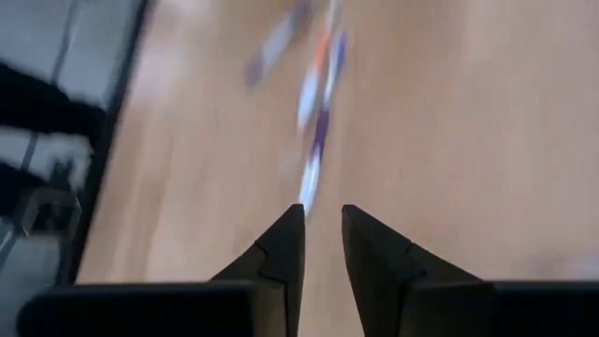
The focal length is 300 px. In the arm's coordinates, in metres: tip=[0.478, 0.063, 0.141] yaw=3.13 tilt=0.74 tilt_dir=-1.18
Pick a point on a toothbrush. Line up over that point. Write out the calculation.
Toothbrush: at (311, 177)
Going straight down, the gripper lands at: (372, 242)
Gap right in the picture ≈ -0.051 m
Gap up in the picture ≈ 0.057 m
Picture right, in the arm's axes = (cos(yaw), sin(yaw)) = (cos(3.13), sin(3.13)) = (-1.000, 0.012)
Picture up, in the arm's axes = (-sin(yaw), cos(yaw)) = (-0.012, -1.000)
Move = gap right × picture right + gap up × picture up = -0.051 × (-1.000, 0.012) + 0.057 × (-0.012, -1.000) = (0.050, -0.058) m
Goal = tip + move = (0.478, 0.063) + (0.050, -0.058) = (0.528, 0.005) m
Distance to move = √(0.050² + (-0.058)²) = 0.077 m
Lined up to begin with (within 0.02 m)? 0.077 ≥ 0.02, so no
